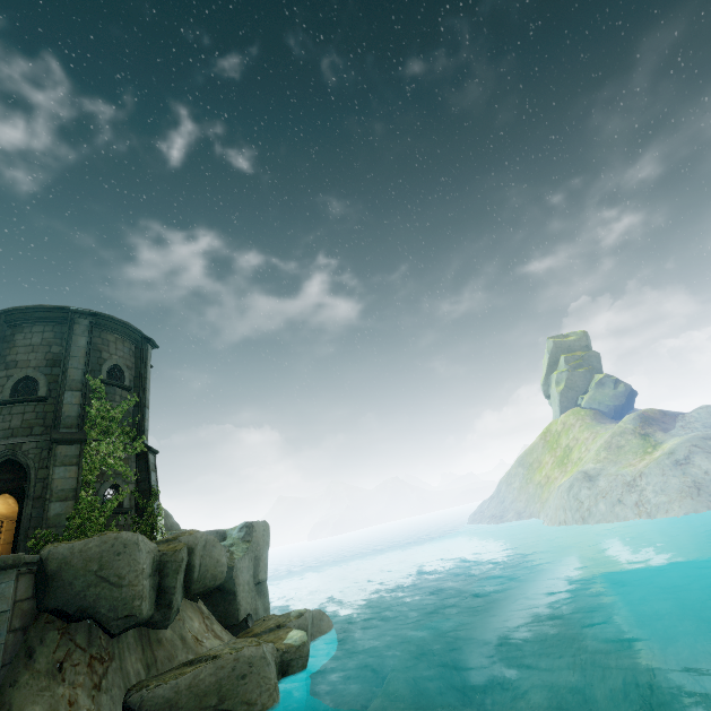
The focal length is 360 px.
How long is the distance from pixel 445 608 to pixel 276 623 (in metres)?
29.4

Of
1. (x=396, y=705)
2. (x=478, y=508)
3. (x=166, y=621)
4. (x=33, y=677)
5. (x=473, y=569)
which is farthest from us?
(x=478, y=508)

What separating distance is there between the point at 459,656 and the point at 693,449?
2280 centimetres

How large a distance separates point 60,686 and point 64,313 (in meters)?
12.9

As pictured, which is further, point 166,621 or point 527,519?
point 527,519

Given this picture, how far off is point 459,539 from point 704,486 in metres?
36.3

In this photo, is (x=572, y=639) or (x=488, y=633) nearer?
(x=572, y=639)

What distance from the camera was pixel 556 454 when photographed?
4998 cm

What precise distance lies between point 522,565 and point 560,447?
20.4 metres

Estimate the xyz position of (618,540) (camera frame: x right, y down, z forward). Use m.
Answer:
(18.93, 13.32, 26.25)

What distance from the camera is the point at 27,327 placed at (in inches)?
585

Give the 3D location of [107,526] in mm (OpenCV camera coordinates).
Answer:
(-9158, 6313, 13363)

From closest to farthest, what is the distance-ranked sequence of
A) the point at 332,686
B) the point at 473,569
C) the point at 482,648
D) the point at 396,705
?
the point at 396,705 < the point at 482,648 < the point at 332,686 < the point at 473,569

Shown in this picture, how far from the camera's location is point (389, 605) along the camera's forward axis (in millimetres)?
47862

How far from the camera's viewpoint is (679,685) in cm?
1592

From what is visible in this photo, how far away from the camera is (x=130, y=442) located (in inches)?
619

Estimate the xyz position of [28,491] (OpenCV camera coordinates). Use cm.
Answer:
(-1110, 461, 1224)

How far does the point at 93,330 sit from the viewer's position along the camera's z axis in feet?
51.5

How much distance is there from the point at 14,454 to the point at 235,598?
10.4 m

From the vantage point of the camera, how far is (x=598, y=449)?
3620 centimetres

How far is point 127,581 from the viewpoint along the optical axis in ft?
34.7

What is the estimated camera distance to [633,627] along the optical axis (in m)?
18.7

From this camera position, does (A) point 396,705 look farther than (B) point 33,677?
Yes
